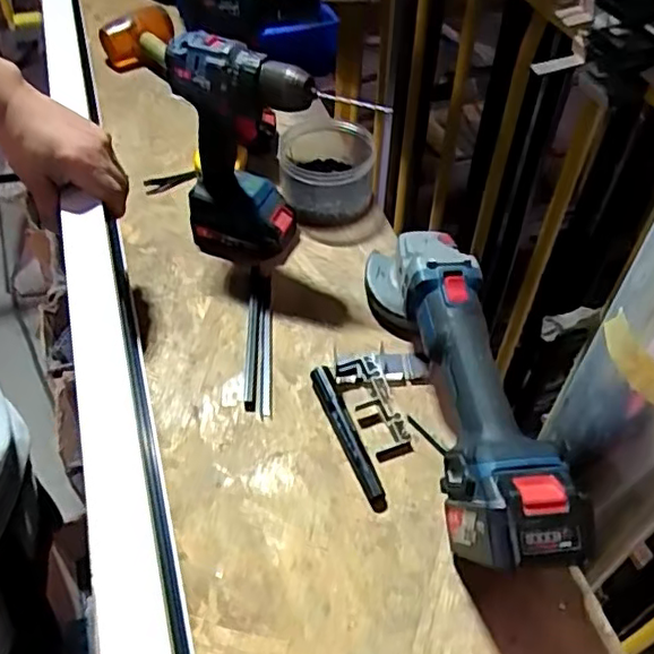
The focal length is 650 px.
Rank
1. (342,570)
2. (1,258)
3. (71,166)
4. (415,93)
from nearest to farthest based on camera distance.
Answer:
(342,570), (71,166), (415,93), (1,258)

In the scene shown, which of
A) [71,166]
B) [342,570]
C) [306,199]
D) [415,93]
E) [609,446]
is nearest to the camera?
[609,446]

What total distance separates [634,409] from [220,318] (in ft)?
1.360

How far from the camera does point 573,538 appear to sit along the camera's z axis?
42.7 centimetres

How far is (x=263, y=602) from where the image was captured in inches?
19.81

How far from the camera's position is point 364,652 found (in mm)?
480

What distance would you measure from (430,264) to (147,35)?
2.340ft

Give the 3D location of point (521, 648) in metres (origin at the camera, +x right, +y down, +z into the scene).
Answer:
(0.143, 0.238, 0.480)

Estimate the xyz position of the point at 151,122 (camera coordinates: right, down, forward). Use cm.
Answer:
(-26.2, -30.5, 97.0)

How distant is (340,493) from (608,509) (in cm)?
21.4

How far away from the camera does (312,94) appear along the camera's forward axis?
0.613 m

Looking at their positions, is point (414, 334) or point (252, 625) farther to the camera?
point (414, 334)

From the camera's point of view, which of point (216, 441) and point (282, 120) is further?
point (282, 120)

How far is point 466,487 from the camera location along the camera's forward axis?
1.573 ft

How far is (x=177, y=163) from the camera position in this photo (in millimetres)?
884

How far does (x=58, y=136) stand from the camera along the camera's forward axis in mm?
577

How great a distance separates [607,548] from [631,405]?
0.518 feet

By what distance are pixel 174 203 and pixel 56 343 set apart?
0.545 metres

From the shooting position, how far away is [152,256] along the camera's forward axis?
75.6 centimetres

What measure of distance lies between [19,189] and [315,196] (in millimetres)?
1341

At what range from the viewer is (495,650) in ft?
1.587

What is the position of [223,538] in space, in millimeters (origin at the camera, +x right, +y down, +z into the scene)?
(-86, 174, 538)

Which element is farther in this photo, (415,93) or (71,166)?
(415,93)
